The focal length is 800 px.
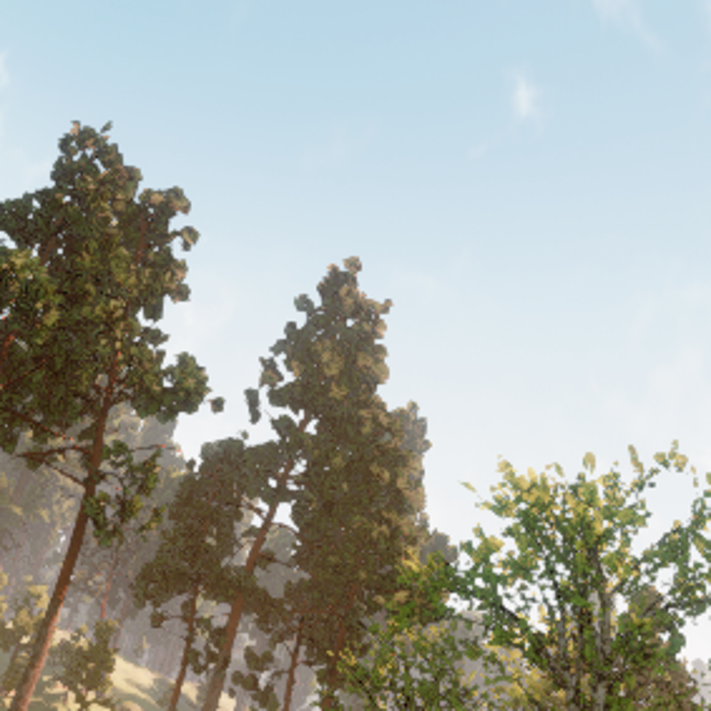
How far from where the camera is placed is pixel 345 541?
59.9 meters

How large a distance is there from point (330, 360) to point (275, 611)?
18.9 metres

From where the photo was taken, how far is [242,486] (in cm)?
6231

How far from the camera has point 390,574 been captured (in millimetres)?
59328

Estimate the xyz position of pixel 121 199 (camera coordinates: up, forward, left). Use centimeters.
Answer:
(981, 4804, 1474)

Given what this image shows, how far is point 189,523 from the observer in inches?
2402

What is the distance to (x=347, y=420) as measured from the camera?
206 feet

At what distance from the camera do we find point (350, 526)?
55240 mm

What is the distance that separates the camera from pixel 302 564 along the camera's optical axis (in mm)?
64329

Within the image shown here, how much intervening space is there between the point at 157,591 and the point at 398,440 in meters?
20.4

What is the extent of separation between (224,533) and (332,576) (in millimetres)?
12105

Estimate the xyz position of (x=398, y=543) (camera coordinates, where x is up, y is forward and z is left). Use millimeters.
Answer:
(-12413, 57942, -2209)

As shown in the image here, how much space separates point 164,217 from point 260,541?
25.4 metres

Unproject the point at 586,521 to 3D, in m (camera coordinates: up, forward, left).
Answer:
(-7.58, 42.70, -10.35)

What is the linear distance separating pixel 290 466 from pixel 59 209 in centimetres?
2940

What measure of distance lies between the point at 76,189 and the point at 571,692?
122ft

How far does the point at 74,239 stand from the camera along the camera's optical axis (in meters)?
47.0

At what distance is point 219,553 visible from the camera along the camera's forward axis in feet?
196
